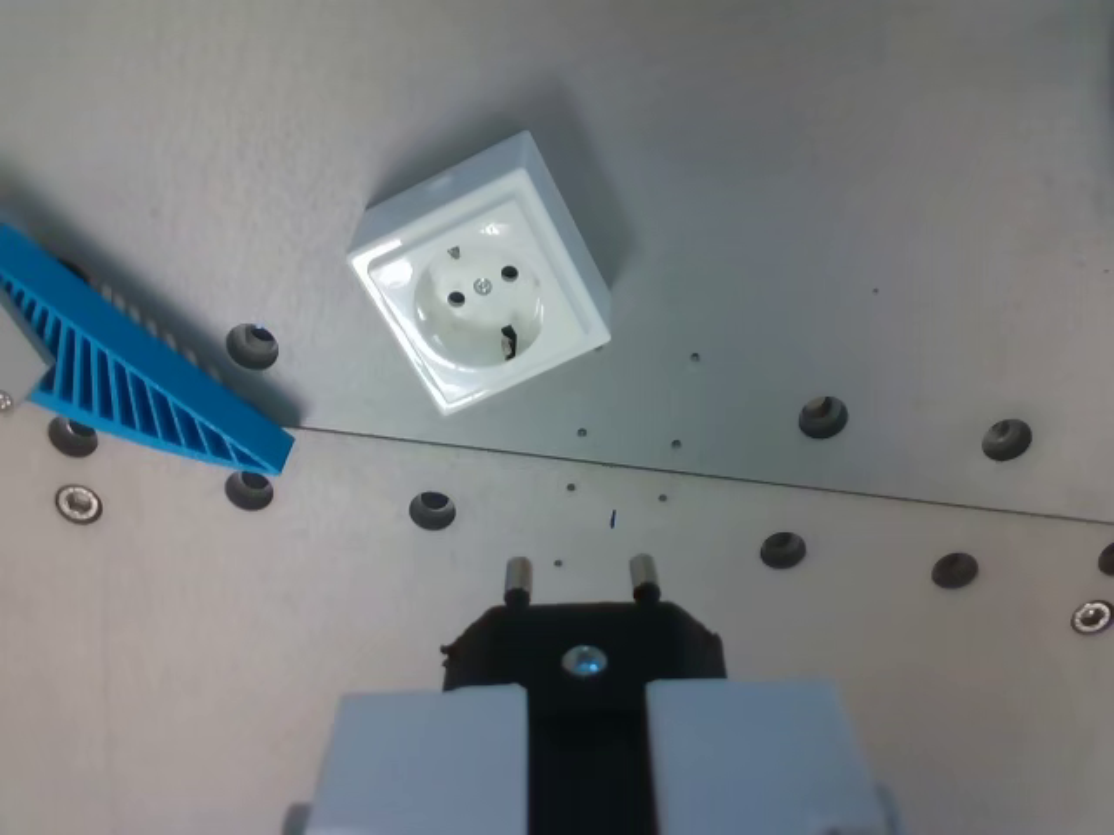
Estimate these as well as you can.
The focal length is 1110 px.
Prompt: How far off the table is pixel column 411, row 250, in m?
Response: Pixel column 411, row 250 is 0.049 m above the table.

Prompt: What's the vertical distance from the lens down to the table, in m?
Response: The camera is 0.348 m above the table.

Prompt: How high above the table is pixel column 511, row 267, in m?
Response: Pixel column 511, row 267 is 0.031 m above the table.

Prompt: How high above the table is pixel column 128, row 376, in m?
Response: Relative to the table, the height of pixel column 128, row 376 is 0.025 m.

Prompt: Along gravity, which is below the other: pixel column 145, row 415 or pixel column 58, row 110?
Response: The one that's lower is pixel column 58, row 110.

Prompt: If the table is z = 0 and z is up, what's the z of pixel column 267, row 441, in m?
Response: Pixel column 267, row 441 is 0.020 m above the table.

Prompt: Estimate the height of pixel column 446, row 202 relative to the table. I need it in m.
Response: Relative to the table, the height of pixel column 446, row 202 is 0.042 m.

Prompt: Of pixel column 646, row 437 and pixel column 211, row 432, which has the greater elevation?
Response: The one that's higher is pixel column 211, row 432.

